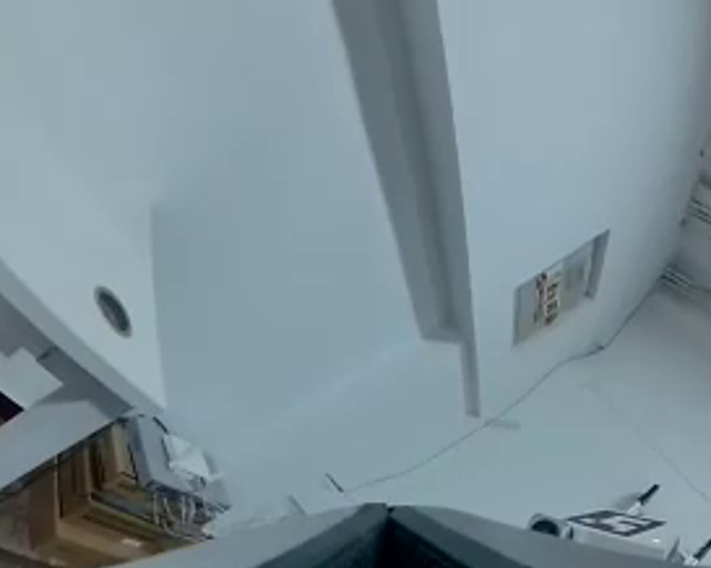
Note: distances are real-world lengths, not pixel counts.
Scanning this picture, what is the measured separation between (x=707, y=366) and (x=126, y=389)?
103.00 inches

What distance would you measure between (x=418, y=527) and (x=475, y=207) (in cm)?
104.3

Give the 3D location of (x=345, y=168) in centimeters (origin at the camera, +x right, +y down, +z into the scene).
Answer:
(-2.7, -29.1, 97.5)

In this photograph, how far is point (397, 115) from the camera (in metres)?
0.95

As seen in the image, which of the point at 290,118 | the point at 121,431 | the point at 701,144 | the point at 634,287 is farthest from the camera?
the point at 634,287

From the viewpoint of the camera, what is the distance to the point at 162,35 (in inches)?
25.72

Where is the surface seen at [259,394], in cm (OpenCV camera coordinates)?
(-32.4, 36.6, 126.5)

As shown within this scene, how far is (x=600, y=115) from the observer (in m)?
1.07

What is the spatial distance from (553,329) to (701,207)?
1104mm

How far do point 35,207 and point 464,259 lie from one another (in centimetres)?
105.0

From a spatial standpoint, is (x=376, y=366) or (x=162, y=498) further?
(x=376, y=366)

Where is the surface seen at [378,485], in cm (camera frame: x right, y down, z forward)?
(10.5, 97.5, 175.5)

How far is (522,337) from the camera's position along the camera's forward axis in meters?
1.63

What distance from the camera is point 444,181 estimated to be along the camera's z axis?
103.5 cm

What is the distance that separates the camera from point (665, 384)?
1.75 meters

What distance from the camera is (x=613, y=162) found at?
1224mm

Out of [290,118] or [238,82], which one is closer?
[238,82]

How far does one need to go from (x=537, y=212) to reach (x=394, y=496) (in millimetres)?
1404

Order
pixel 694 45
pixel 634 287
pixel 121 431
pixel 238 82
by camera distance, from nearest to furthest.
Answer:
pixel 238 82 → pixel 121 431 → pixel 694 45 → pixel 634 287

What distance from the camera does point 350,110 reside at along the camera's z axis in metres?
0.90

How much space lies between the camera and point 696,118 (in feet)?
4.37

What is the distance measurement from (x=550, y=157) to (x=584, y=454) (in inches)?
56.80

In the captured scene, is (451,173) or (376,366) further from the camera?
(376,366)
